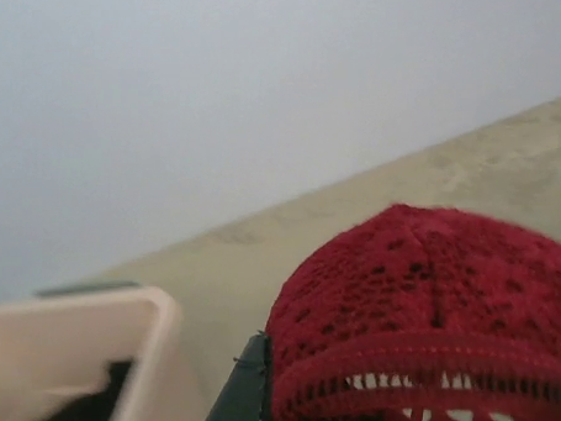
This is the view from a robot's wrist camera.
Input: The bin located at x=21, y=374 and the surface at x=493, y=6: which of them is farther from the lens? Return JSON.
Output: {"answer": "surface at x=493, y=6"}
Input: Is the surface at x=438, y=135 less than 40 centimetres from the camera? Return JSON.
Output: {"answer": false}
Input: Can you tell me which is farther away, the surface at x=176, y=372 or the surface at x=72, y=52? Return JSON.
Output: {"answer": "surface at x=72, y=52"}
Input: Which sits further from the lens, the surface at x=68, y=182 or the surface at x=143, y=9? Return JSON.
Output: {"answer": "surface at x=68, y=182"}
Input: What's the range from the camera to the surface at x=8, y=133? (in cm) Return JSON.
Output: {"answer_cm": 52.4}
